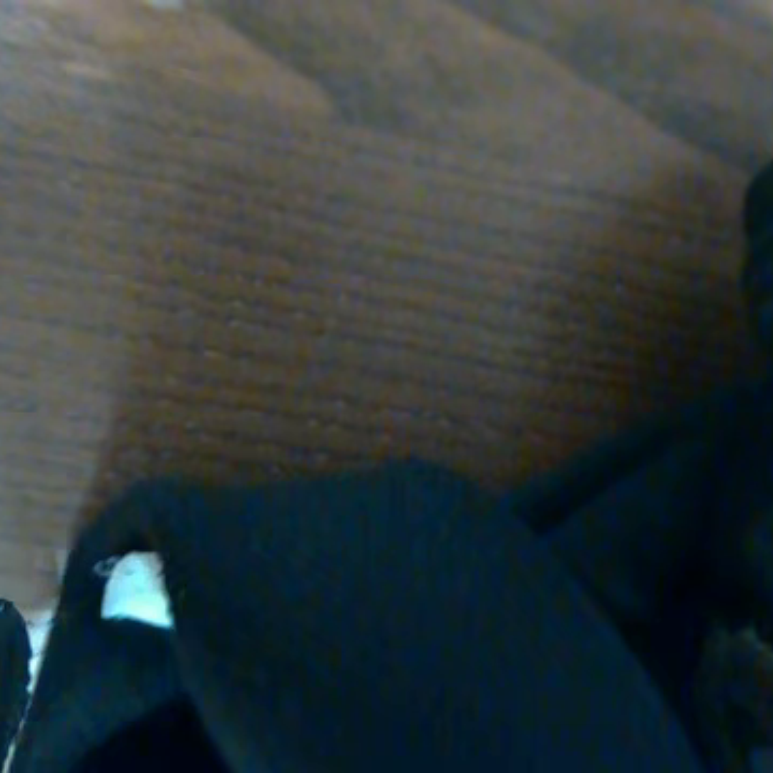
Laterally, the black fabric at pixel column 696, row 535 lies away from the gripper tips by 0.057 metres right.
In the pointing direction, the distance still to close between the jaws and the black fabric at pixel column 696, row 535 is 0.019 metres.
